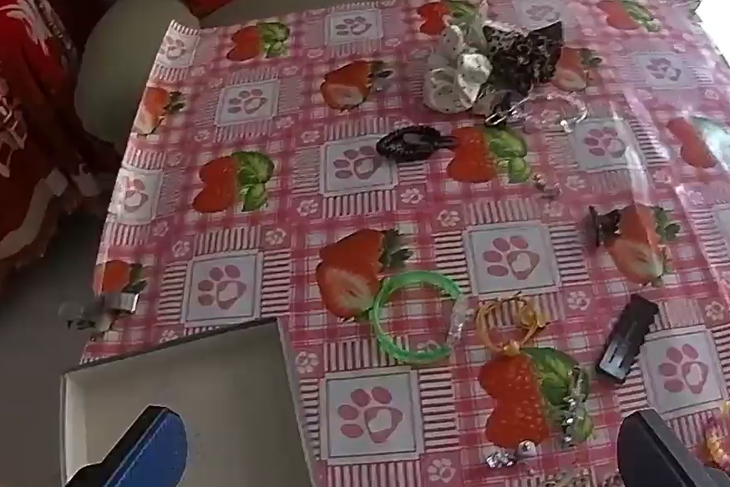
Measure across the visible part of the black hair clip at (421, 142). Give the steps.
True size ≈ 7.9 cm
Opposite edges: (376, 148), (454, 139)
Apparent size = √((454 - 376)² + (148 - 139)²) = 79 px
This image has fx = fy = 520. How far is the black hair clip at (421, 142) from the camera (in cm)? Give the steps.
Depth = focal length · true size / apparent size = 520 · 7.9 / 79 = 52.0 cm
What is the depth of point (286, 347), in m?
0.38
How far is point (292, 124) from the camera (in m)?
0.54
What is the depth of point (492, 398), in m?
0.38
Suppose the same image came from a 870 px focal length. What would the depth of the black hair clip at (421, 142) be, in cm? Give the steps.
Depth = focal length · true size / apparent size = 870 · 7.9 / 79 = 87.0 cm
